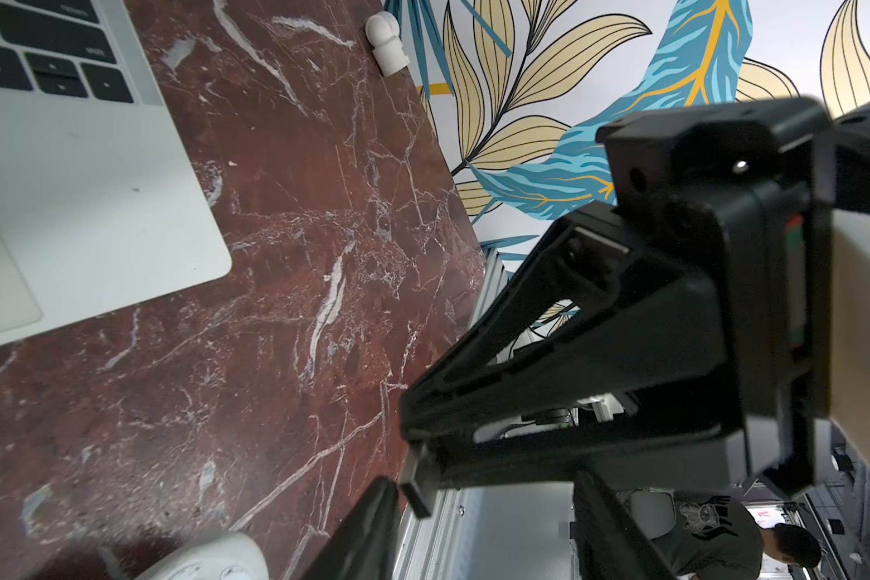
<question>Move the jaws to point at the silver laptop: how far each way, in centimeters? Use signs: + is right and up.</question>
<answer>-18.3, 3.1</answer>
